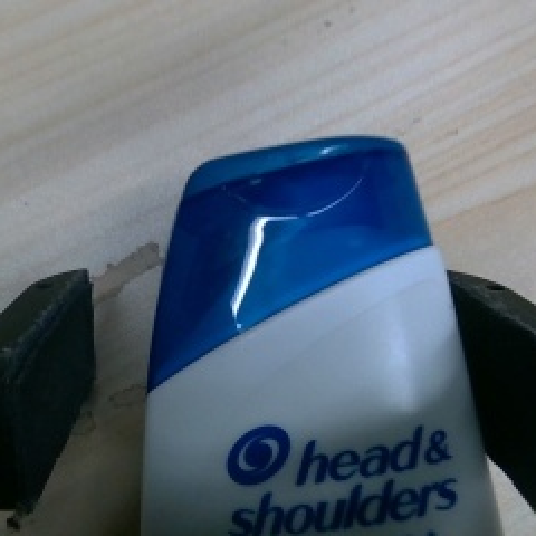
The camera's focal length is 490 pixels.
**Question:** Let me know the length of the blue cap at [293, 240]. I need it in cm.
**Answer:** 4.6

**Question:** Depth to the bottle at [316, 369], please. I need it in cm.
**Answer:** 7.1

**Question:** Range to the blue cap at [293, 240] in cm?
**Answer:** 7.5

